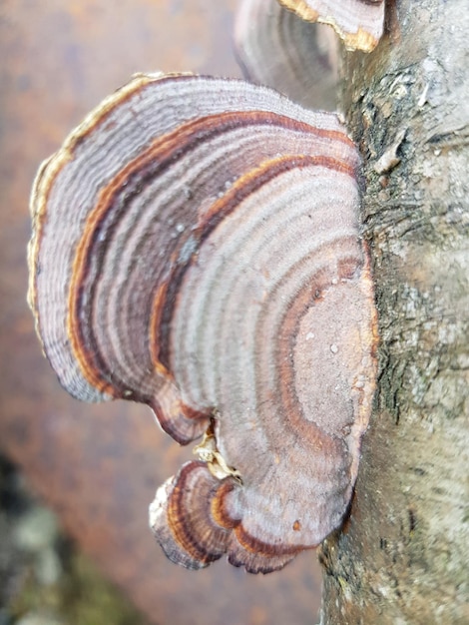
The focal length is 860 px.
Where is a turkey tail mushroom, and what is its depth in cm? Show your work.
Location: (217, 303)
Edges: (153, 75), (284, 562)
Size in pixels = √((284 - 153)² + (562 - 75)²) = 504 px
Real size ≈ 6.2 cm
Distance from the camera = focal length × real size / size in pixels = 860 × 6.2 / 504 = 10.6 cm
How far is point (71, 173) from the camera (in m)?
0.099
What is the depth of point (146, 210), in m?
0.101
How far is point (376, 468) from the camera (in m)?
0.113
